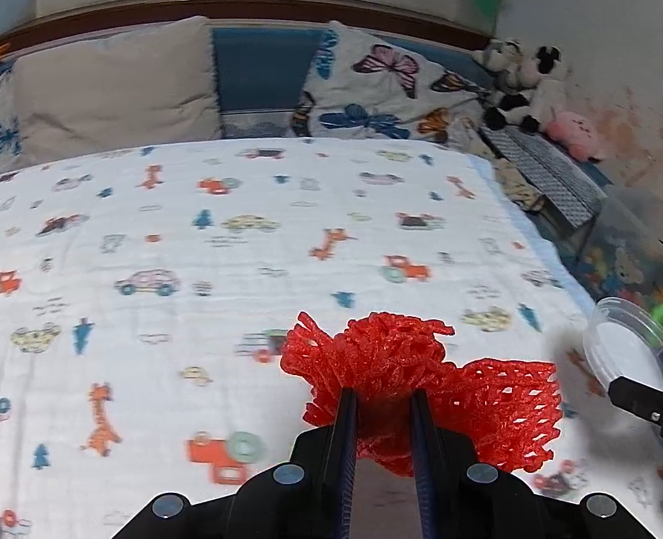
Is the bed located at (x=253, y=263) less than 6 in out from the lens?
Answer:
No
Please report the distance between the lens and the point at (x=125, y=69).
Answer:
Maybe 82.0 cm.
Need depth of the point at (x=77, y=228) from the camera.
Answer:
32.7 cm.
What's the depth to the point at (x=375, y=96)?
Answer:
The depth is 106.9 cm.
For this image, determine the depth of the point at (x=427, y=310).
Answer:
Depth: 31.0 cm.
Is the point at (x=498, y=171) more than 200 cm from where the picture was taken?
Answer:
No
